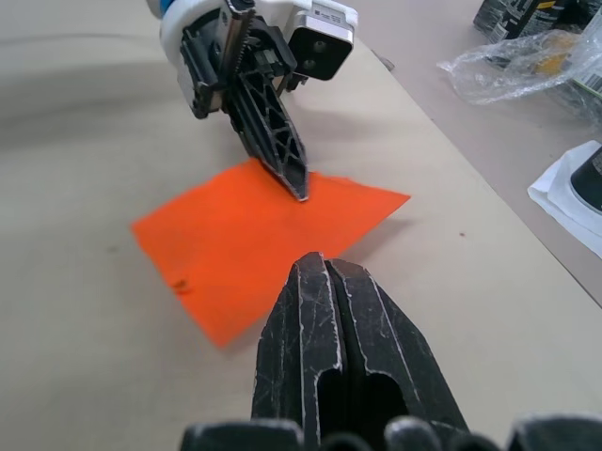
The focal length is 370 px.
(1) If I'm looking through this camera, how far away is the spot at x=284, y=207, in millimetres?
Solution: ~196 mm.
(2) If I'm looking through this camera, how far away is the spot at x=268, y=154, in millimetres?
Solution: ~192 mm.
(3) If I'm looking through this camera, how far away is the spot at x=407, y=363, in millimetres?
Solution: ~60 mm.
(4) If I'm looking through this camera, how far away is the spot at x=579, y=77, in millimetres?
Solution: ~315 mm.
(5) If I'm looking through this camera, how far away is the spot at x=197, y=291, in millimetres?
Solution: ~158 mm.
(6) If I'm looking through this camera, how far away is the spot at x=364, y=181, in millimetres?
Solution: ~234 mm.
